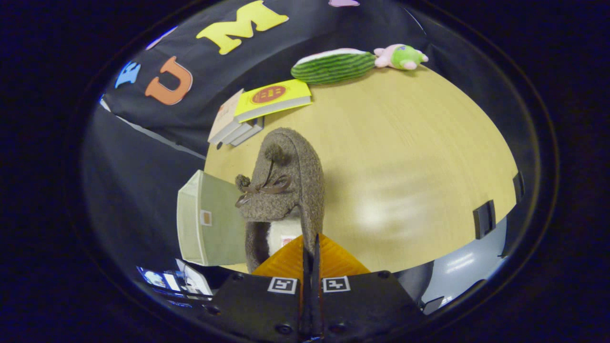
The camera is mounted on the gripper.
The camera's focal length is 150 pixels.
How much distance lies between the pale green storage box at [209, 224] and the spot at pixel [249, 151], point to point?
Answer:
~328 mm
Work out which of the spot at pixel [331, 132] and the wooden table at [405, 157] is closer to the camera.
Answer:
the wooden table at [405, 157]
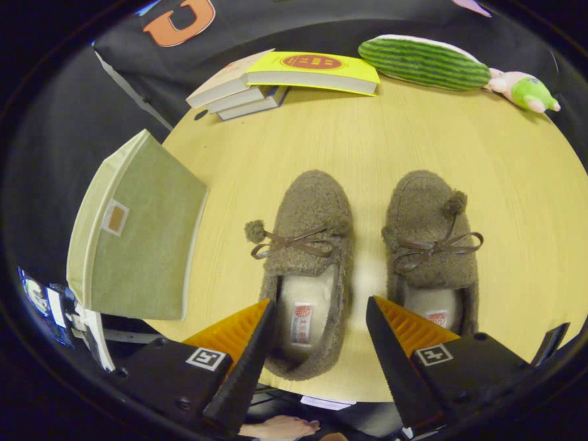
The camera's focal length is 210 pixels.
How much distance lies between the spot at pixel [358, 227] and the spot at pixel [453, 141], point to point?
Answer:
~228 mm
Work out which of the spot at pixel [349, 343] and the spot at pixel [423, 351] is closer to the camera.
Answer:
the spot at pixel [423, 351]
